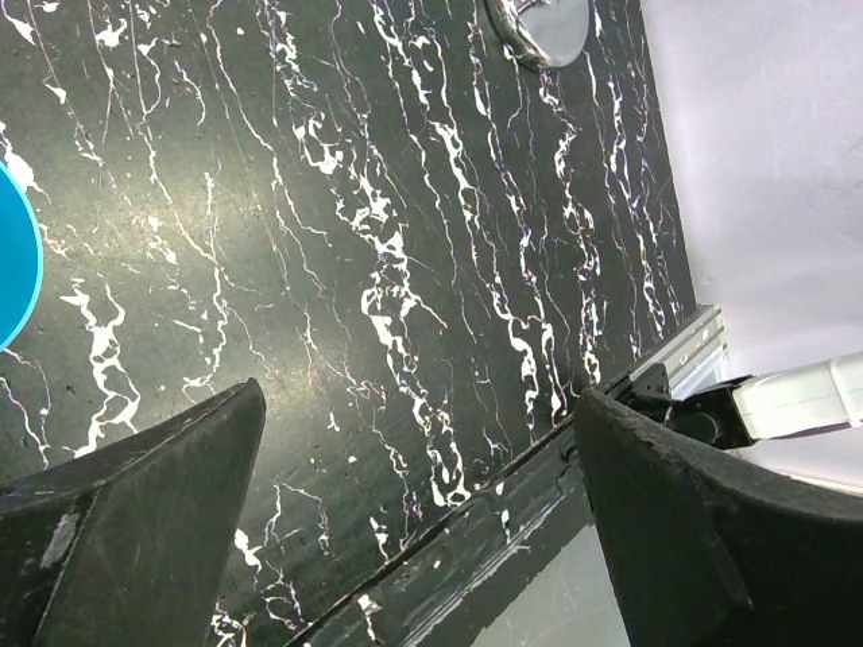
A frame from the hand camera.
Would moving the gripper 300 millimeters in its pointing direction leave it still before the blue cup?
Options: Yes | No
No

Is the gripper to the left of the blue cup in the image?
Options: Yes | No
No

